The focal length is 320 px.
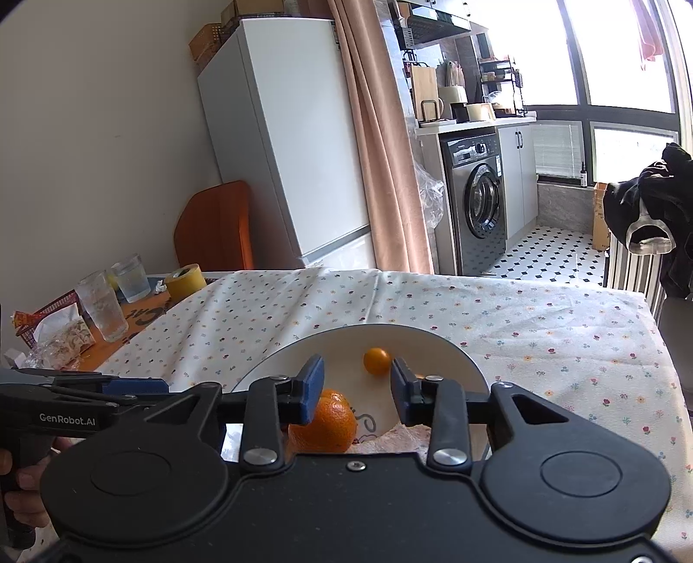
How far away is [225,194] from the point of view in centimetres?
115.9

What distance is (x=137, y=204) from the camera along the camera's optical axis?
1.10 metres

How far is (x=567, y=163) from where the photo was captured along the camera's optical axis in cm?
204.9

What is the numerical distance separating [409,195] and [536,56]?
1.98m

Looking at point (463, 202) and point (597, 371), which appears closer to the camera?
point (597, 371)

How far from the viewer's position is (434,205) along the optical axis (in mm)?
1413

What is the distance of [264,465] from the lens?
53 millimetres

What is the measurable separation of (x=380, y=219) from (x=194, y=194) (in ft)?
2.70

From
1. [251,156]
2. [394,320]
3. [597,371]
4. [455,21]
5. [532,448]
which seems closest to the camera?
[532,448]

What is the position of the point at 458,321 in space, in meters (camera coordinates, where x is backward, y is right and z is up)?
(-0.340, 0.112, -0.039)

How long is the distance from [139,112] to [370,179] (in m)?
1.04

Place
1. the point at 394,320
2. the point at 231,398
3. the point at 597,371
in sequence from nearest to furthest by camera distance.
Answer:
the point at 231,398 → the point at 597,371 → the point at 394,320

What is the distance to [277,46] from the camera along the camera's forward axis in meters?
0.82

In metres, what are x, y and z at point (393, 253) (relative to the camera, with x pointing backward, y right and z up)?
(-1.299, 0.151, 0.130)

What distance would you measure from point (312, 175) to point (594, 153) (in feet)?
7.28

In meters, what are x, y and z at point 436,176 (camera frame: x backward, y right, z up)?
(-1.478, 0.392, 0.531)

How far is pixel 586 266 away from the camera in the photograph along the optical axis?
5.383 ft

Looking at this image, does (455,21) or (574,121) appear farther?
(574,121)

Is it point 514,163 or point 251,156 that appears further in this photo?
point 514,163

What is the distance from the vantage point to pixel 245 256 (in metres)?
1.07

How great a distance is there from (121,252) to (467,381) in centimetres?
138.4

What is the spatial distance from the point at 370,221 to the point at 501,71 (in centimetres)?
197.8

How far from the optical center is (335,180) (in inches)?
43.35
